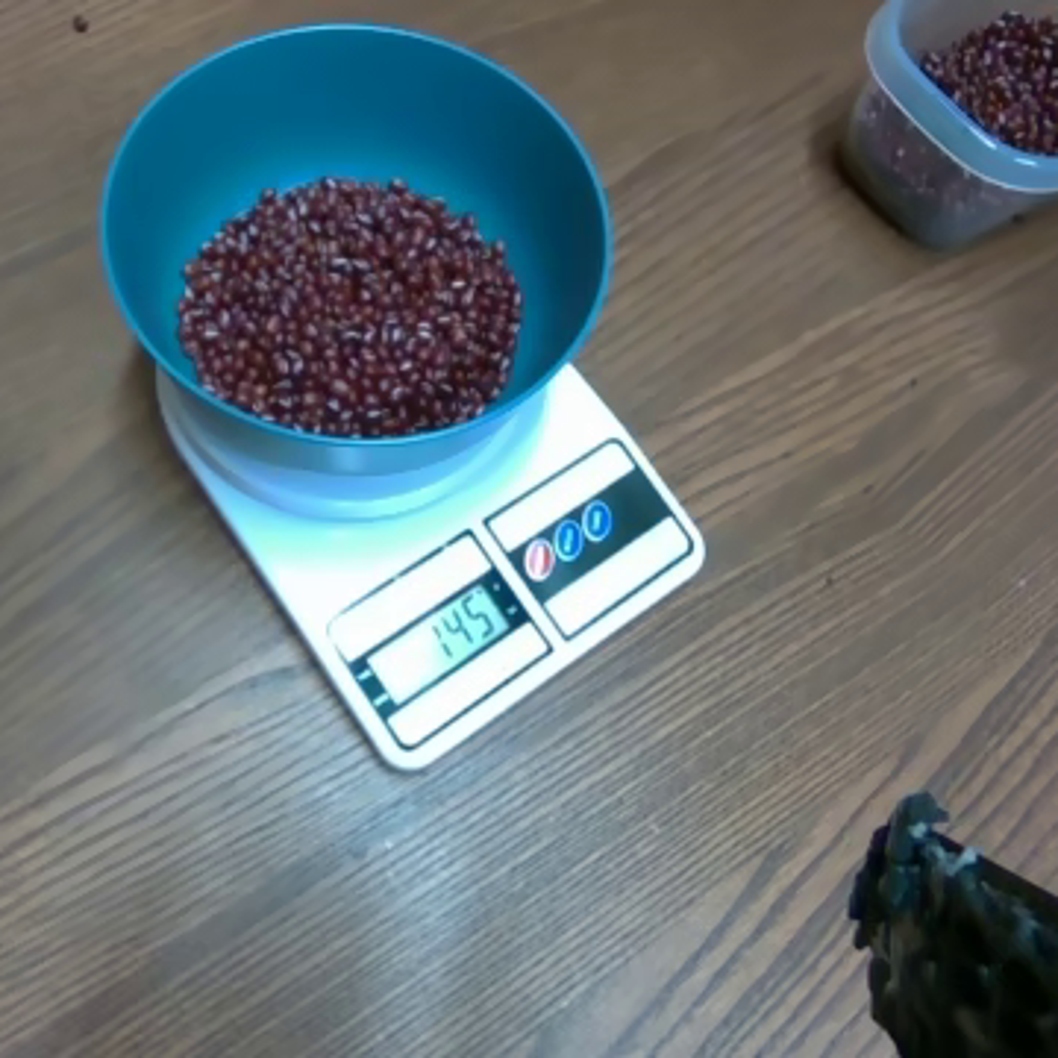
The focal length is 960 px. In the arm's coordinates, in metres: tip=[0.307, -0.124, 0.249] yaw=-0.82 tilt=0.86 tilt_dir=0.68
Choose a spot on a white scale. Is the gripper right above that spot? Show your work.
White scale: pixel (456, 571)
Spot straight below the gripper: (351, 912)
Error right in the picture ≈ 0.033 m
Error up in the picture ≈ 0.119 m
Picture right, in the arm's axes = (cos(yaw), sin(yaw)) = (cos(-0.82), sin(-0.82)) = (0.682, -0.731)
Picture up, in the arm's axes = (-sin(yaw), cos(yaw)) = (0.731, 0.682)
Move = error right * picture right + error up * picture up = 0.033 * (0.682, -0.731) + 0.119 * (0.731, 0.682) = (0.109, 0.057) m
New position = tip + move = (0.307, -0.124) + (0.109, 0.057) = (0.416, -0.067) m
Distance to move = sqrt(0.109^2 + 0.057^2) = 0.123 m
Lined up (within 0.02 m)? 0.123 >= 0.02, so no
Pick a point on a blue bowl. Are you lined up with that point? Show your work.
Blue bowl: pixel (377, 104)
Spot straight below the gripper: (351, 912)
Error right in the picture ≈ -0.005 m, after correcting for the viewing angle (in raw pixels, the point is right of the landing spot)
Error up in the picture ≈ 0.282 m
Picture right, in the arm's axes = (cos(yaw), sin(yaw)) = (cos(-0.82), sin(-0.82)) = (0.682, -0.731)
Picture up, in the arm's axes = (-sin(yaw), cos(yaw)) = (0.731, 0.682)
Move = error right * picture right + error up * picture up = -0.005 * (0.682, -0.731) + 0.282 * (0.731, 0.682) = (0.203, 0.196) m
New position = tip + move = (0.307, -0.124) + (0.203, 0.196) = (0.510, 0.072) m
Distance to move = sqrt(0.203^2 + 0.196^2) = 0.282 m
Lined up (within 0.02 m)? 0.282 >= 0.02, so no
